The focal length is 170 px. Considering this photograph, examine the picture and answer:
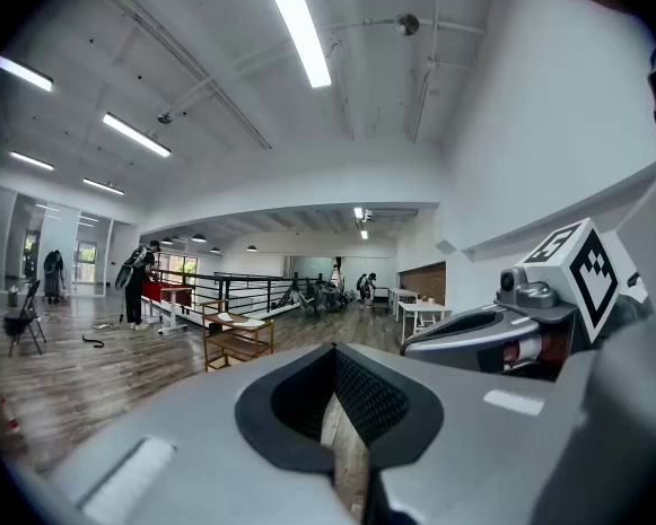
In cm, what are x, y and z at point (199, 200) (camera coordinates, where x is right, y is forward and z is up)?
(-283.9, 313.7, 135.9)

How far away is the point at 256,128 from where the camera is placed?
2268 millimetres

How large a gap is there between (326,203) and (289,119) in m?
1.502

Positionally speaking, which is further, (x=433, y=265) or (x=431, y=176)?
(x=433, y=265)

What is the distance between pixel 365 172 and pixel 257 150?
6.919ft

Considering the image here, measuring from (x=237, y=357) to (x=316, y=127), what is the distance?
335.8cm

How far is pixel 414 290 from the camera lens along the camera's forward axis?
4416 mm

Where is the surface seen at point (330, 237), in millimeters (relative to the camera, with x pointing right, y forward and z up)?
(75, 5712, 846)

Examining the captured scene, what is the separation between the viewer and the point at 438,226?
6.425ft

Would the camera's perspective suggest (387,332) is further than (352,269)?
No

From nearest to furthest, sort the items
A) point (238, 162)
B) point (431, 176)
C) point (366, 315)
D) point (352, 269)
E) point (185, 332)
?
point (431, 176) → point (185, 332) → point (238, 162) → point (366, 315) → point (352, 269)

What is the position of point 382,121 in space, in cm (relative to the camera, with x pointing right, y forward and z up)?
(76.0, 195.2, 202.7)

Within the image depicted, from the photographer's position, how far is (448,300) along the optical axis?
6.470ft

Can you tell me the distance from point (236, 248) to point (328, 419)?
6464 millimetres

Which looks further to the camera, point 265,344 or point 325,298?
point 325,298

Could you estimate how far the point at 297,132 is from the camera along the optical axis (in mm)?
2408

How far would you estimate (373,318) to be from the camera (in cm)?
444.2

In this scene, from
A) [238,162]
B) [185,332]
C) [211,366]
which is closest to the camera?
[211,366]

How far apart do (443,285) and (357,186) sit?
2142mm

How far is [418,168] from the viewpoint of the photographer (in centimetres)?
198.9

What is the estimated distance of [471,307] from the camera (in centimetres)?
154.8

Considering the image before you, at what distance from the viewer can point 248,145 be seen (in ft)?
9.413

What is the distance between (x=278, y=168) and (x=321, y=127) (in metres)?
0.971
